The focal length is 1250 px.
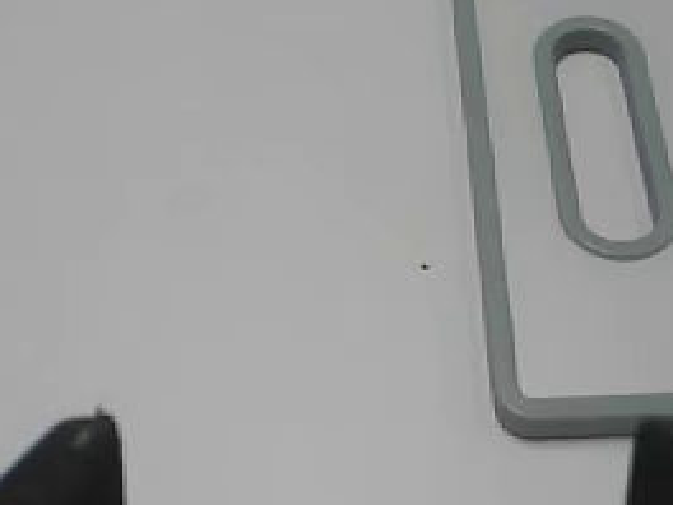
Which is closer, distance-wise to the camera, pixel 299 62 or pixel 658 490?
pixel 658 490

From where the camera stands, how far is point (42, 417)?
0.397 metres

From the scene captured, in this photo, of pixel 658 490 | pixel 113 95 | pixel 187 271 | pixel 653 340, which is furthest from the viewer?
pixel 113 95

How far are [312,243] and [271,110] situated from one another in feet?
0.211

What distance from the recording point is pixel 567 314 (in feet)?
1.307

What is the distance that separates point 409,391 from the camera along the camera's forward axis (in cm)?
39.2

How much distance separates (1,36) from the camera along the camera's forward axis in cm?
49.9

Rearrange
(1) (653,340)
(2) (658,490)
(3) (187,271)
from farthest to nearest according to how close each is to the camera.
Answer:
(3) (187,271) > (1) (653,340) > (2) (658,490)

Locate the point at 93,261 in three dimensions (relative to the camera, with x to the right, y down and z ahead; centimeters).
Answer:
(-8.3, 0.3, 43.0)

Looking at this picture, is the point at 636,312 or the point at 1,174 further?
the point at 1,174

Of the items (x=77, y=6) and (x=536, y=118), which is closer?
(x=536, y=118)

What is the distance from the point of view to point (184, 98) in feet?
1.548

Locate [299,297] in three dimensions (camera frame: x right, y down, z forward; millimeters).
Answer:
(-12, 15, 416)

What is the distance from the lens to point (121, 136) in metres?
0.463

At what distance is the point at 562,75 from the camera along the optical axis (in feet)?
1.512

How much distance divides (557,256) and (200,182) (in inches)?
5.09

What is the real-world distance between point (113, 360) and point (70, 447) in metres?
0.302

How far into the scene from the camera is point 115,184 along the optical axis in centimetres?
44.9

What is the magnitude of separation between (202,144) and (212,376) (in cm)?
9.8

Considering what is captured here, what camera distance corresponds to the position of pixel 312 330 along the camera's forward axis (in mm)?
407

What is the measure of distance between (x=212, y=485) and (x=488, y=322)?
0.100 metres

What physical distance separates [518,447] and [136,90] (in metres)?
0.203

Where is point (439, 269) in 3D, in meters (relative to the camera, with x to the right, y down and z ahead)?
(0.034, 0.005, 0.417)
